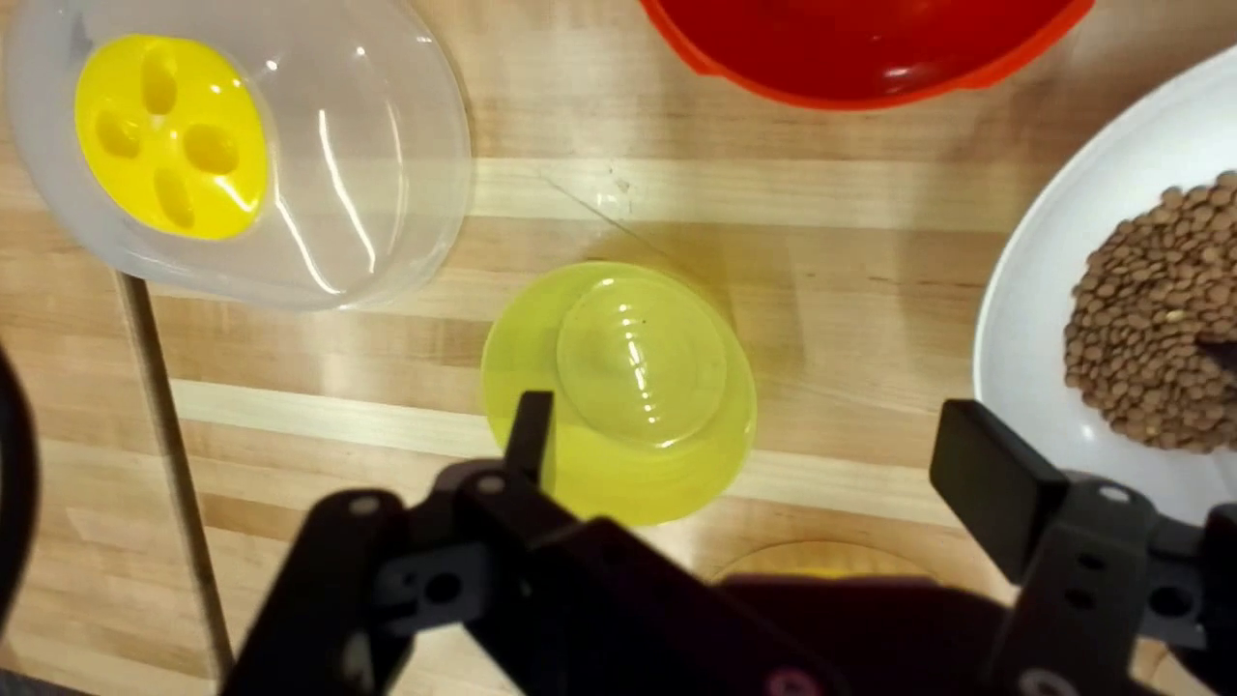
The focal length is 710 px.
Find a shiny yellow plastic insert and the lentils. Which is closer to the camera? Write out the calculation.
Shiny yellow plastic insert: pixel (175, 136), depth ≈ 30.8 cm
Lentils: pixel (1140, 330), depth ≈ 25.1 cm
Depths: 25.1 < 30.8
Closer to the camera: lentils
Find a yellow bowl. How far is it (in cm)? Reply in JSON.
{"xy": [628, 387], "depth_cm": 34.0}
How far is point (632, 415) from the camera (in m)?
0.341
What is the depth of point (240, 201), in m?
0.312
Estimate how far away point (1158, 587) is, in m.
0.114
